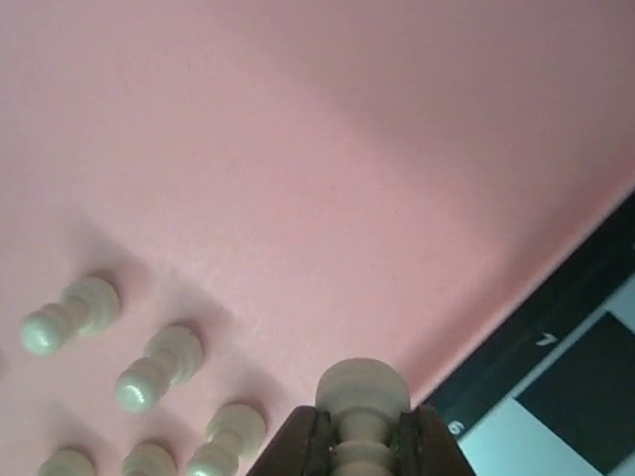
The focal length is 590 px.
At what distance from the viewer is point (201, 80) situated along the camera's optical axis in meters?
0.15

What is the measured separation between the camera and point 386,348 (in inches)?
6.27

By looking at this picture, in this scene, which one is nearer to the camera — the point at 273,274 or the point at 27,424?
the point at 273,274

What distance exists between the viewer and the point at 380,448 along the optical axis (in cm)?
8.4

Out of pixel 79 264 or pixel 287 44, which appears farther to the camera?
pixel 79 264

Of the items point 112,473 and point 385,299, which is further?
point 112,473

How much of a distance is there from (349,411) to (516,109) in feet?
0.29

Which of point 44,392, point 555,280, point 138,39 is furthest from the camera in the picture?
point 44,392

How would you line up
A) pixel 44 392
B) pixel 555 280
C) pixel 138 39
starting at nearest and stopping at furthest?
pixel 555 280
pixel 138 39
pixel 44 392

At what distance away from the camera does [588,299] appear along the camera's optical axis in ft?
0.44

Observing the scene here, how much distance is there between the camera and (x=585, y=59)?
0.442 feet

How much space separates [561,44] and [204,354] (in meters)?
0.12

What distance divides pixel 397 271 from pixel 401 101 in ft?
0.14

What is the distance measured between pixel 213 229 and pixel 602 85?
10.5cm

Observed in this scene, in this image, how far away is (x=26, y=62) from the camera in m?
0.16

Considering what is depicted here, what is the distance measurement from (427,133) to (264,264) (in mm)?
56

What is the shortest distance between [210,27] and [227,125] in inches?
0.97

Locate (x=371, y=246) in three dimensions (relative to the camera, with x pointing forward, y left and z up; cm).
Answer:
(15.4, -1.4, -0.2)

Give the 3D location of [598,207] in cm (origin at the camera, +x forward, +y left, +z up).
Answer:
(13.3, -6.5, 0.7)

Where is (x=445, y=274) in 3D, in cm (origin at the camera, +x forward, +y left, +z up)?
(15.2, -3.3, -1.0)

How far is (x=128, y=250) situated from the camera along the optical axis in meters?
0.17

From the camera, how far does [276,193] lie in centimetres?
15.7

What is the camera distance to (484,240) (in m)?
0.15
